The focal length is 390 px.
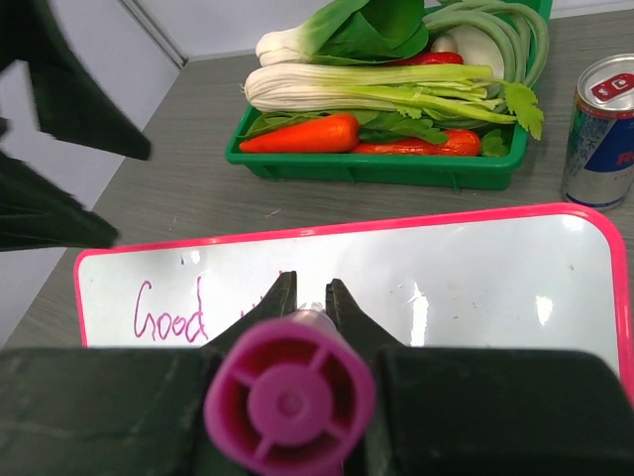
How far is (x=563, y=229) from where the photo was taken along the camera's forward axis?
0.177 meters

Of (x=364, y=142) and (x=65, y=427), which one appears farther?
(x=364, y=142)

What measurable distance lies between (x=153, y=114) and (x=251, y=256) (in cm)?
67.2

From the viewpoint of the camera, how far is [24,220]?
0.198 m

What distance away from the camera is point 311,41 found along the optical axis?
1.437 feet

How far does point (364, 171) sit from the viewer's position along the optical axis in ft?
1.475

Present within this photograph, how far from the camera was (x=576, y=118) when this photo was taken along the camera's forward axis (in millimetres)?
284

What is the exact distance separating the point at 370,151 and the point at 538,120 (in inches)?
6.43

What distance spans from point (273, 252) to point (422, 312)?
0.101 meters

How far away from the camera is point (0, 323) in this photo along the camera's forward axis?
70.0 cm

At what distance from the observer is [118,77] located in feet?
2.618

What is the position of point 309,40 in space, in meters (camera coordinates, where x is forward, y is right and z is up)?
(0.440, -0.010, 0.225)

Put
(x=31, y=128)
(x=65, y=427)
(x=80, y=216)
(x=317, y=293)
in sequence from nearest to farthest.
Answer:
(x=65, y=427), (x=80, y=216), (x=317, y=293), (x=31, y=128)

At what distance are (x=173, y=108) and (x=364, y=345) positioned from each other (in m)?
0.807

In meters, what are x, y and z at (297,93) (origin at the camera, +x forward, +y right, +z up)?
(0.466, -0.025, 0.173)

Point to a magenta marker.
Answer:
[288,397]

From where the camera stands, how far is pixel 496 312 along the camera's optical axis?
19.2 centimetres

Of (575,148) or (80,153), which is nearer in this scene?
(575,148)
